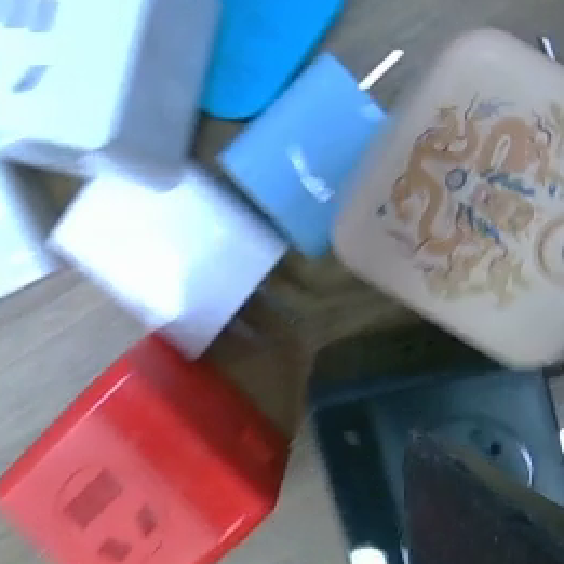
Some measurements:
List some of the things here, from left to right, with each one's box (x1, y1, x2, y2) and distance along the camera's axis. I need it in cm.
white power adapter: [48, 166, 285, 357]; 24.2 cm
light blue power adapter: [218, 50, 402, 259]; 23.0 cm

